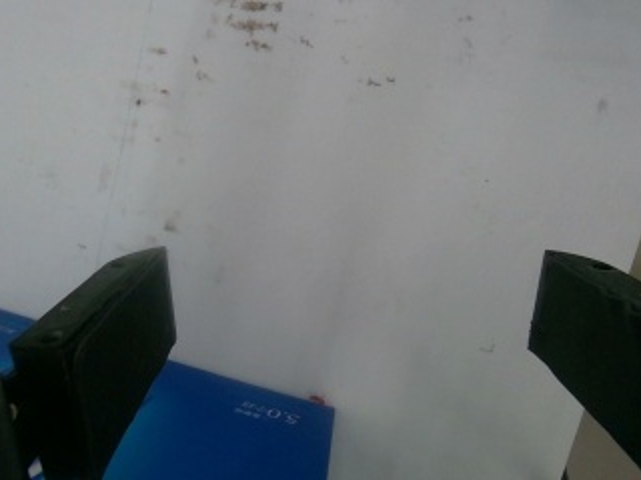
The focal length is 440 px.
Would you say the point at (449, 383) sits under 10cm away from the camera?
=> No
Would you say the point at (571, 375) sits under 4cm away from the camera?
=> No
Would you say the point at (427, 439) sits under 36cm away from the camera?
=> Yes
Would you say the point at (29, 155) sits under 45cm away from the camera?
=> Yes
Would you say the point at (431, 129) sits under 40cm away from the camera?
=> Yes
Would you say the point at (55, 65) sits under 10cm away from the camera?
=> No
